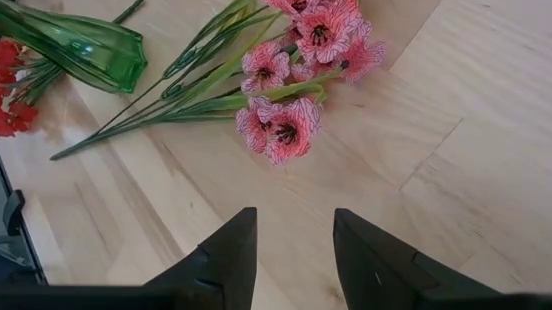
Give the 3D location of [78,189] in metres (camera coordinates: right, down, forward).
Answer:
(-0.209, 0.036, 0.331)

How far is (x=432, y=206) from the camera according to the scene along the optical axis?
163 mm

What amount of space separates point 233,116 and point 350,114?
0.08 m

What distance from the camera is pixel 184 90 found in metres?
0.26

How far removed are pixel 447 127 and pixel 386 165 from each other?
0.04 meters

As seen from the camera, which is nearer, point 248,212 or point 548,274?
point 248,212

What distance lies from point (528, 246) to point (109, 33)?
1.054 feet

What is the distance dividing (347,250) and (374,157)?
9.9cm

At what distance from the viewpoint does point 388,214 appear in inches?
6.83

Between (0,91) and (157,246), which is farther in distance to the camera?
(0,91)

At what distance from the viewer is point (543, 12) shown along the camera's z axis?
150 millimetres

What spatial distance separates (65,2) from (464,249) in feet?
1.61

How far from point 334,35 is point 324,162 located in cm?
7.5

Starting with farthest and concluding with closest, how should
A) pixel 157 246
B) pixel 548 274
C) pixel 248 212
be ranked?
pixel 157 246, pixel 548 274, pixel 248 212

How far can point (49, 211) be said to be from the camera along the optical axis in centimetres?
35.9

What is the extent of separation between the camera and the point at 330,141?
0.637ft

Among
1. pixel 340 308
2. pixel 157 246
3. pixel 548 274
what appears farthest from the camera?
pixel 157 246

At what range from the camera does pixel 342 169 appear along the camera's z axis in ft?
0.62

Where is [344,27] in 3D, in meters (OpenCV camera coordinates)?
(0.031, -0.058, 0.148)

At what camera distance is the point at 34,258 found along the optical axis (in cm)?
36.7

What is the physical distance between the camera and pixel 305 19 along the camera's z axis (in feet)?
0.50

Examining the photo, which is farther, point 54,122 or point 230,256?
point 54,122

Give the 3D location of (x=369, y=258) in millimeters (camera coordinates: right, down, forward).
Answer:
(22, 25, 76)
